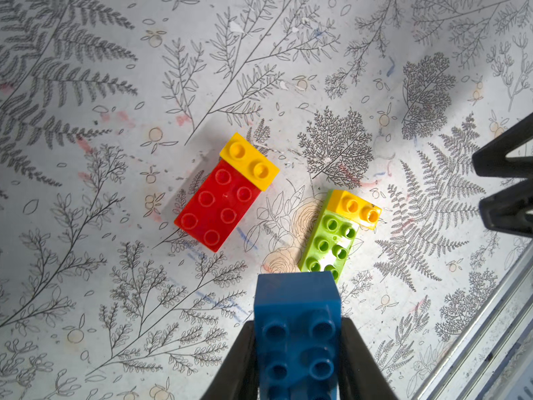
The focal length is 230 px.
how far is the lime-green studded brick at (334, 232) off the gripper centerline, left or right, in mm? right: 30
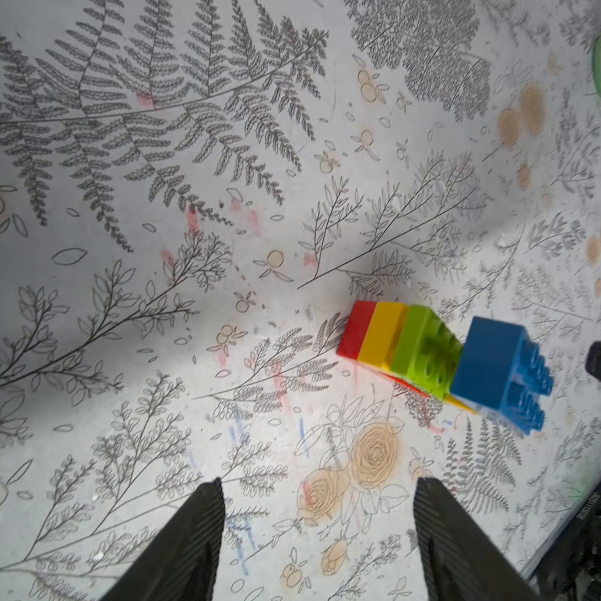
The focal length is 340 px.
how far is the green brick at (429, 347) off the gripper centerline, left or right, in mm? right: 52
